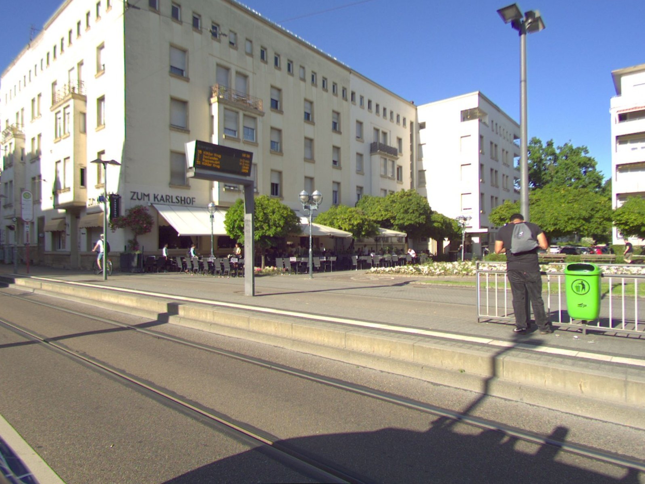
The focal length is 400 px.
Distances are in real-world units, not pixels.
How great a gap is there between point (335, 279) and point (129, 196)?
521 inches

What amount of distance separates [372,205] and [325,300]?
88.4ft

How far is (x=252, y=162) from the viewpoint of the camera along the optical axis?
985 centimetres

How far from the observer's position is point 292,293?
11115 mm

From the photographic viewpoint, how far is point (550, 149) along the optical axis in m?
69.0

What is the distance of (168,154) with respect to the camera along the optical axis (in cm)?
2454

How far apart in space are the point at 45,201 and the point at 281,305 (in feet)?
103

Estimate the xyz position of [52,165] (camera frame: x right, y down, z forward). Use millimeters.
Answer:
(-20723, -5698, 30200)

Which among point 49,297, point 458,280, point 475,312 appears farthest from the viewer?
point 458,280

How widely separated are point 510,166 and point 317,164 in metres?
33.2

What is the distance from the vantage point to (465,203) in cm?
4703

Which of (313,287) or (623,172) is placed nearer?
(313,287)

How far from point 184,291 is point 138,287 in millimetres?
2001

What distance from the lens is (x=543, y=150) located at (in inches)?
2788

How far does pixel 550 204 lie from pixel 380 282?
2082 centimetres

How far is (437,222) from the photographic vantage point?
114ft

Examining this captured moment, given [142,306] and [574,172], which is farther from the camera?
[574,172]

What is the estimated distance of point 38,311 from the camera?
972 centimetres

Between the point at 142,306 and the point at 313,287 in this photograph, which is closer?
the point at 142,306

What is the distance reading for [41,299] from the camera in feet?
39.5

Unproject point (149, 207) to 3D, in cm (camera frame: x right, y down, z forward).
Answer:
(-1028, -197, 2357)

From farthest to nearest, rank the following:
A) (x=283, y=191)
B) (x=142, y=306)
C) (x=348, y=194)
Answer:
(x=348, y=194) > (x=283, y=191) > (x=142, y=306)

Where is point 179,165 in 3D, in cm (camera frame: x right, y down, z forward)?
(-917, -475, 2553)
